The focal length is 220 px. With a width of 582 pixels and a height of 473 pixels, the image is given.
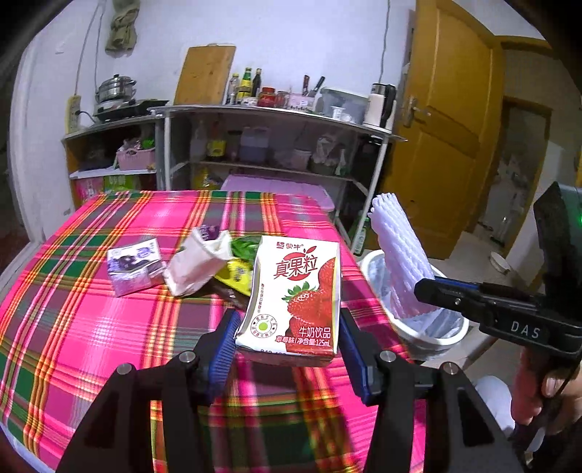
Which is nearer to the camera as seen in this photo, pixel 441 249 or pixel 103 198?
pixel 103 198

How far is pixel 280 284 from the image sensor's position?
4.68 inches

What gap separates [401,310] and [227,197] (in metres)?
0.412

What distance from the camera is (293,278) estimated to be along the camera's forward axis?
12.1 cm

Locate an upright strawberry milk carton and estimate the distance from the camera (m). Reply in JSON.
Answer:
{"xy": [294, 294], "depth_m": 0.116}

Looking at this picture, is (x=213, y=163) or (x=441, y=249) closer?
(x=213, y=163)

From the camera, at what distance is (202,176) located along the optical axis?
1.246m

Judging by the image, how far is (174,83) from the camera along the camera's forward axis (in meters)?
0.945

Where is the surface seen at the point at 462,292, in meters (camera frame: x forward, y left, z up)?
(0.119, -0.119, -0.026)

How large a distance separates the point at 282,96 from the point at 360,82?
52.4 cm

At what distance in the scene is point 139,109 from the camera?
0.702 metres

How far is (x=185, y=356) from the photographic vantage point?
2.95 inches

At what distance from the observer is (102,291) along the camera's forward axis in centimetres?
20.5

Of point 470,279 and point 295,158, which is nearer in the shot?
point 295,158

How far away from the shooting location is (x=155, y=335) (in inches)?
7.25

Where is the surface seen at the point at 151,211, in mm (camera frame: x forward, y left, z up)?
(377, 270, 84)

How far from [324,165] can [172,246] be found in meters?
1.098

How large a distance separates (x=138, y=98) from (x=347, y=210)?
163.1 centimetres

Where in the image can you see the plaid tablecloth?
(91, 327)
